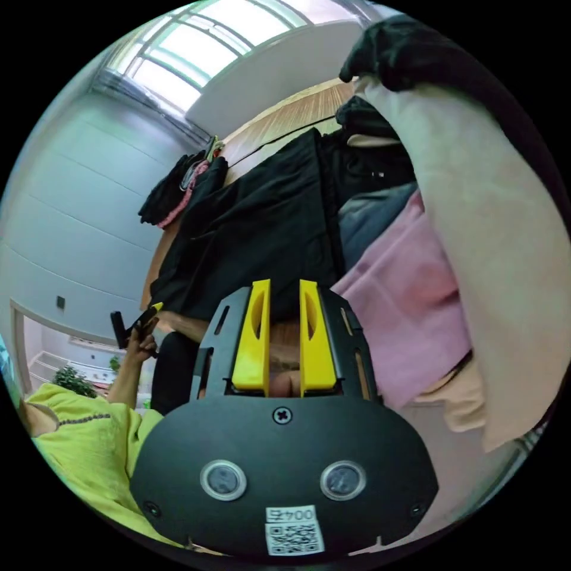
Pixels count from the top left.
- Is the point at 234,261 more distant from the camera than 90 cm? Answer yes or no.
- no
- Depth to the point at 178,385, please. In centimetres, please.
- 45.9 cm
- what's the real distance the point at 287,220 to the point at 234,261
In centimetres, please.
- 16.7 cm
